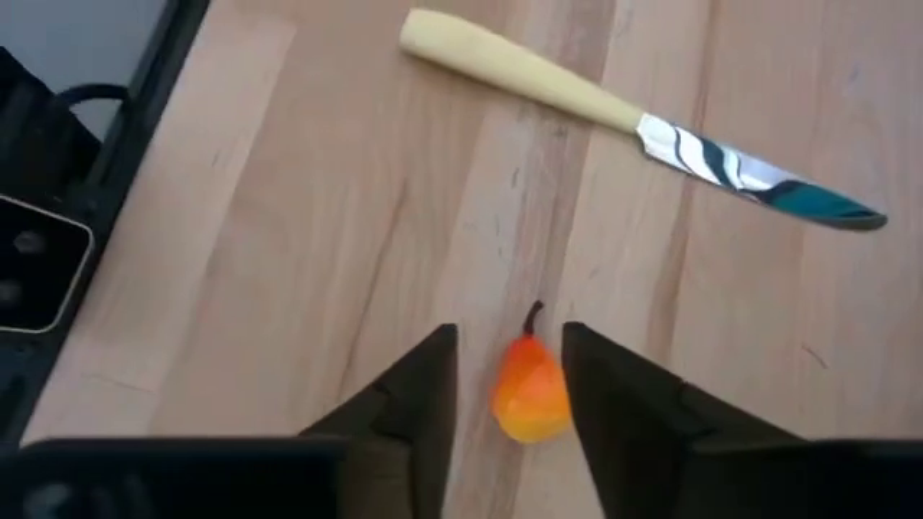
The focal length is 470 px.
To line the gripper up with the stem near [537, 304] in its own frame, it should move 1.8 cm to the right and 2.5 cm down.
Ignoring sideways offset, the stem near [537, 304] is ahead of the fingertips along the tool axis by 7.1 cm.
